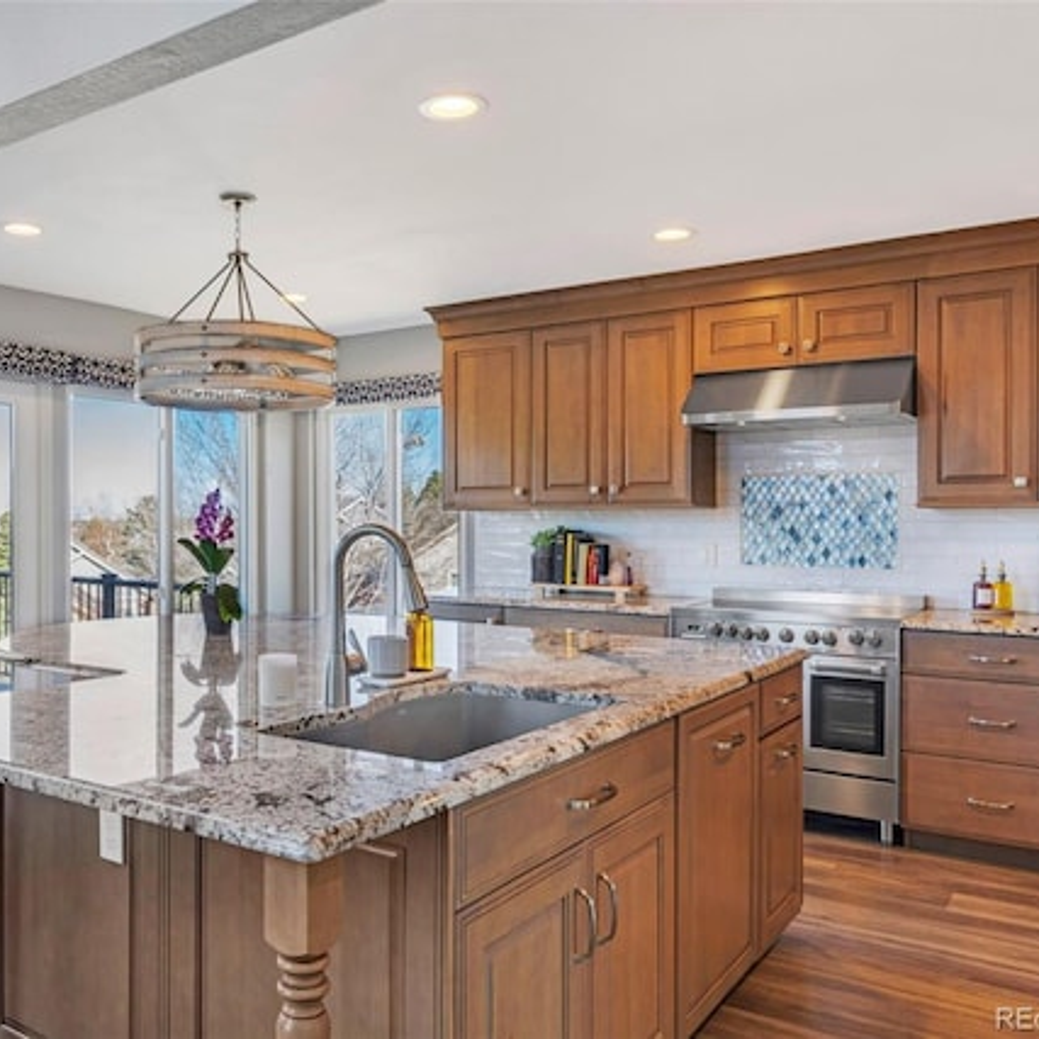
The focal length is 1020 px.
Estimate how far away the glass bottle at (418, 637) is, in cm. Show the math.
Edge pixels: (419, 610), (420, 672)
Real size ≈ 15.6 cm
Size in the image = √((420 − 419)² + (672 − 610)²) = 62 px
Depth = focal length × real size / size in the image = 1020 × 15.6 / 62 = 256.6 cm
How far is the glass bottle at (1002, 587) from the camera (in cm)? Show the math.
Edge pixels: (1003, 562), (1004, 612)
Real size ≈ 21.0 cm
Size in the image = √((1004 − 1003)² + (612 − 562)²) = 50 px
Depth = focal length × real size / size in the image = 1020 × 21.0 / 50 = 428.4 cm
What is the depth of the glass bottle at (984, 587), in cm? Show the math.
Edge pixels: (983, 563), (983, 610)
Real size ≈ 19.7 cm
Size in the image = 610 − 563 = 47 px
Depth = focal length × real size / size in the image = 1020 × 19.7 / 47 = 427.5 cm
